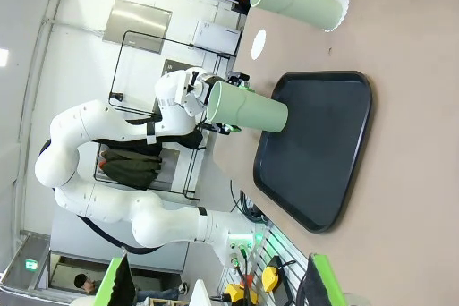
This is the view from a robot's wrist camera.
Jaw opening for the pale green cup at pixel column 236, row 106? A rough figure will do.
71 millimeters
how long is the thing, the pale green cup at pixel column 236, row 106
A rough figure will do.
168 millimeters
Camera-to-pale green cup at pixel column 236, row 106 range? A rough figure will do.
624 millimeters
